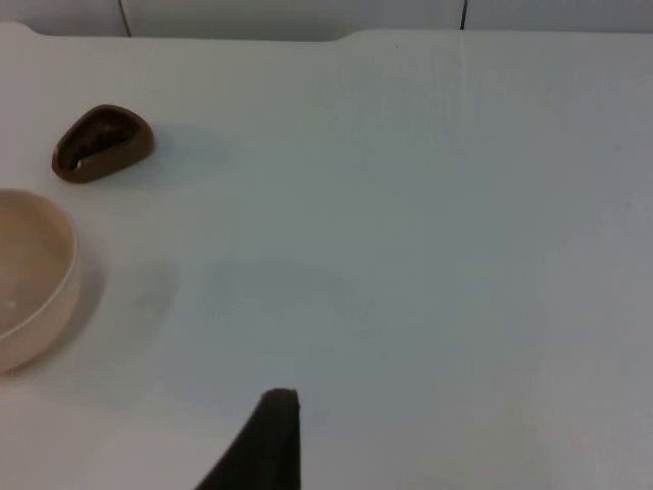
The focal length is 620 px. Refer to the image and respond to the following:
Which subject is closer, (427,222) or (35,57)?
(427,222)

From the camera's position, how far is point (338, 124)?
0.614 meters

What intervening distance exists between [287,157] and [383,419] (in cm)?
27.7

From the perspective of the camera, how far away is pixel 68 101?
2.139 ft

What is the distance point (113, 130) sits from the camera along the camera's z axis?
22.90 inches

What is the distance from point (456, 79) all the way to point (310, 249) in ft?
0.913

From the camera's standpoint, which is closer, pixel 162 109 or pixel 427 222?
pixel 427 222

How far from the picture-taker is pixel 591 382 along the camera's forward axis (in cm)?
42.2

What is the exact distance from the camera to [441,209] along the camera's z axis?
1.746 ft

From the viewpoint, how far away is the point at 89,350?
0.453 metres

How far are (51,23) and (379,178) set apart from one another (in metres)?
0.477

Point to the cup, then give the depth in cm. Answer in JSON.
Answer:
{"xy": [102, 143], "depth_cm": 57.7}

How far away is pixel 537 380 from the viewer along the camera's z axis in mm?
424

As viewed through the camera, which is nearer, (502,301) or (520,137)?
(502,301)

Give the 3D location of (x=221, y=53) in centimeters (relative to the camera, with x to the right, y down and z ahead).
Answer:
(-11.6, -23.5, 70.1)

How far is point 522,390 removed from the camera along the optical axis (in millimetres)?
420

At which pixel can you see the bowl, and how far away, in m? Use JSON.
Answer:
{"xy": [31, 277], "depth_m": 0.496}

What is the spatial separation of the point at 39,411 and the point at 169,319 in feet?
0.347

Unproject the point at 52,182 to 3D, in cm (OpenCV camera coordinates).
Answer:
(-24.9, -7.4, 57.2)
